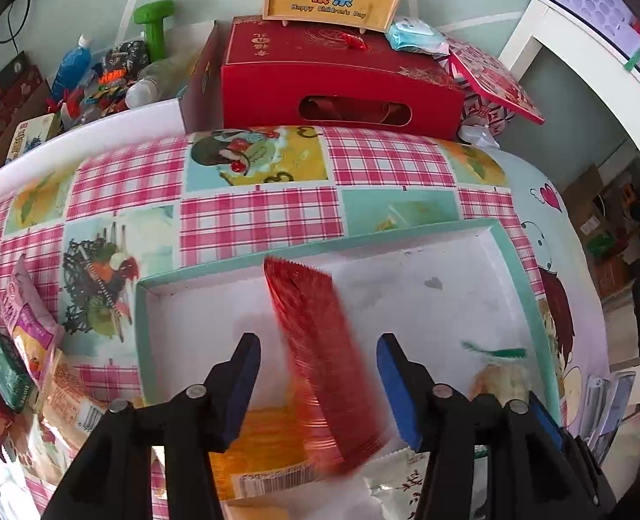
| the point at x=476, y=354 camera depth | 18.5 cm |
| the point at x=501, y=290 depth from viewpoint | 21.2 cm |
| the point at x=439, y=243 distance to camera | 21.1 cm |
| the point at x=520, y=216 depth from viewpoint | 25.6 cm |
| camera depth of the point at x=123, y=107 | 26.2 cm |
